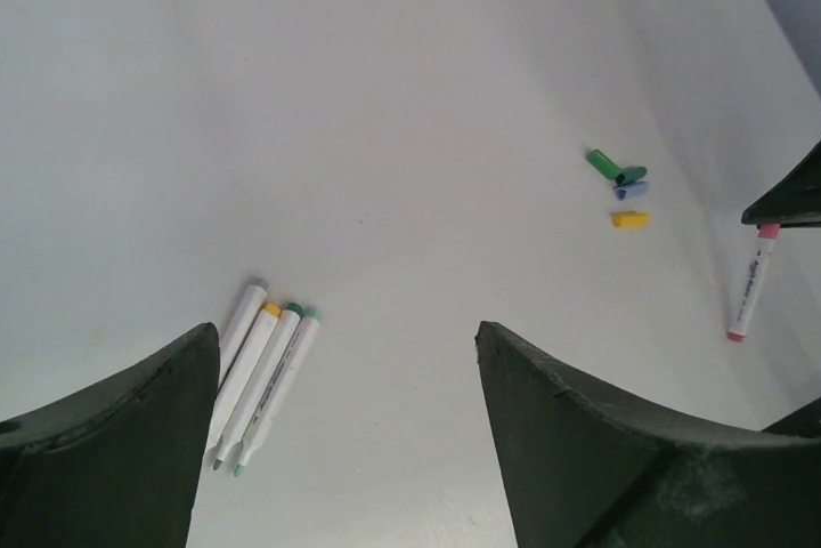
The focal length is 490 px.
Turning the picture a quarter turn clockwise, is the yellow cap at x=630, y=219 then above or below the pink cap at x=771, y=228?
Answer:
above
A vertical line sweeps across the photo from left to right. Which does it reach last, the pink cap at x=771, y=228 or the yellow cap at x=630, y=219?
Answer:
the pink cap
